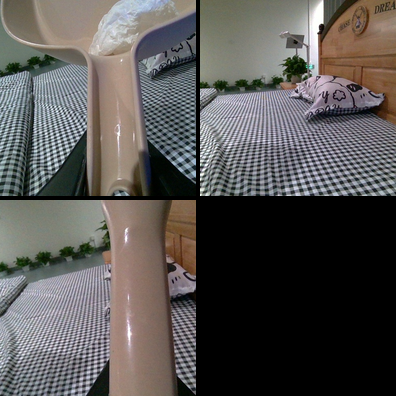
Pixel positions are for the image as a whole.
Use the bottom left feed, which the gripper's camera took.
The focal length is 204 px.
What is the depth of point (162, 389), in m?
0.068
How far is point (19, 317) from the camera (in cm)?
106.6
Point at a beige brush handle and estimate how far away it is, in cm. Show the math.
Position in the image: (142, 321)
Endpoints: (111, 316), (170, 314)
Size in pixels = sqrt((170 - 111)^2 + (316 - 314)^2) = 59 px
True size: about 2.4 cm
Distance from the camera = focal length * true size / size in pixels = 204 * 2.4 / 59 = 8.3 cm
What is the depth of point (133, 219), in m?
0.088
